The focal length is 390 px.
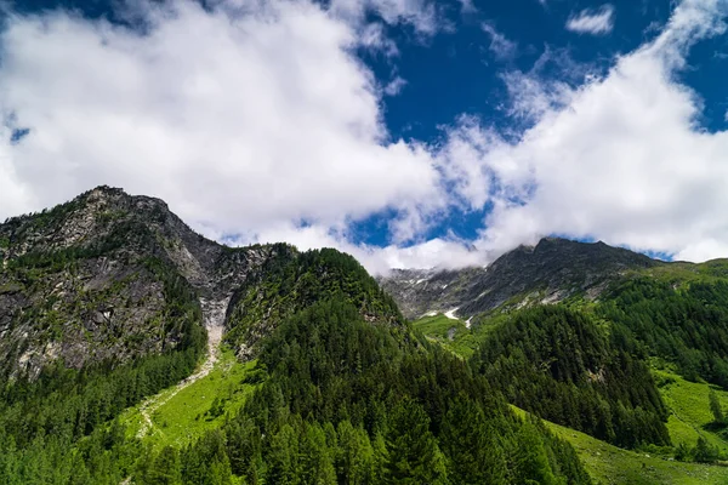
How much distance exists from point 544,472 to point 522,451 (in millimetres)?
8476

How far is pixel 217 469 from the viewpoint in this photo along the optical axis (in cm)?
7944

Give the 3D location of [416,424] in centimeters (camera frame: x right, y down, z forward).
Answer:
(751, 2599, 5519)

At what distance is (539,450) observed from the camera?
207ft

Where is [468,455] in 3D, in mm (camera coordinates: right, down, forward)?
(15629, 31710, 57750)

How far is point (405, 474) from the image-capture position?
2068 inches

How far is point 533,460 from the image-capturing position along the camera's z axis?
204 feet

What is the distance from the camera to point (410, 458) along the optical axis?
53.8m

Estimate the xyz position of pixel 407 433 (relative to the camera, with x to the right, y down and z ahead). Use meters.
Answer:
(6.11, 27.09, 54.97)

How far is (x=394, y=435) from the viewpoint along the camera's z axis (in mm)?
56062

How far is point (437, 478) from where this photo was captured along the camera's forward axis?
56406 millimetres

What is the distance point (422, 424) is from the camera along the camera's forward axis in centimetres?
5581

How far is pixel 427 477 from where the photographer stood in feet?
173

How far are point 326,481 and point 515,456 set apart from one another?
36.7 m

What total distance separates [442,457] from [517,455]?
14004mm
